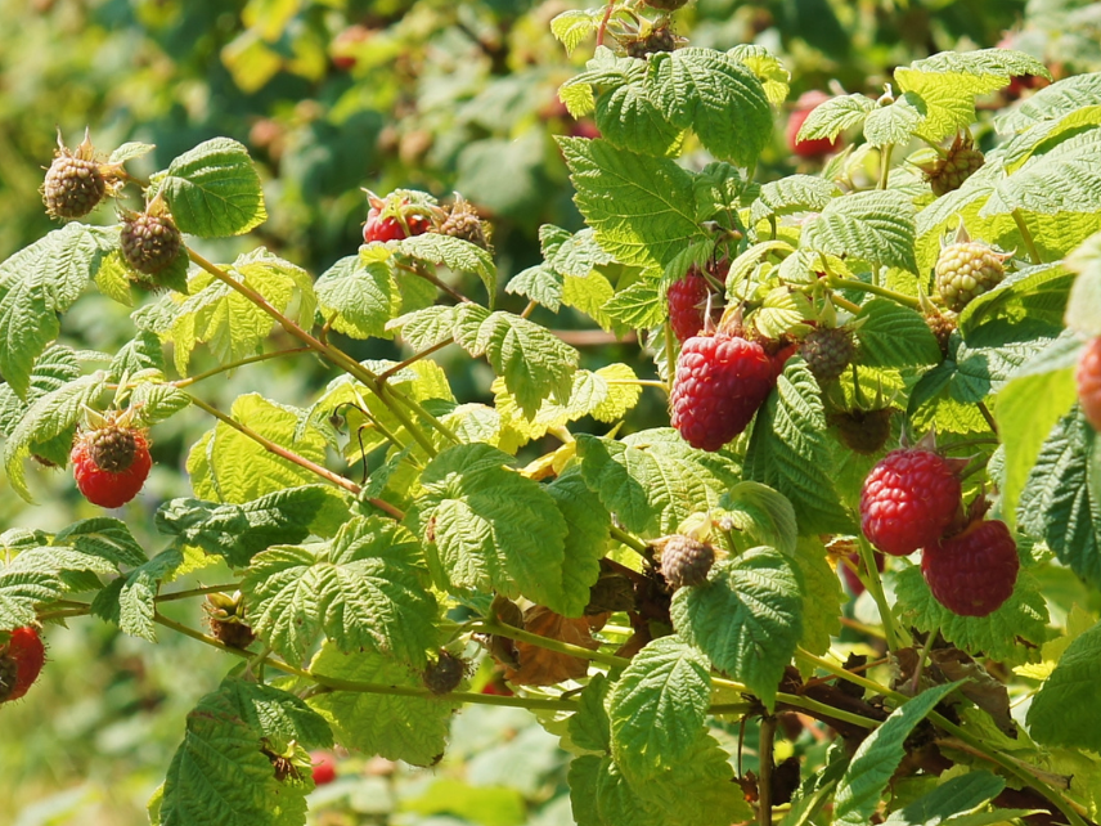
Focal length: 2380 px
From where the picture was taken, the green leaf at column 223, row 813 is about 20.8 in away.
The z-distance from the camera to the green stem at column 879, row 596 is 21.6 in.
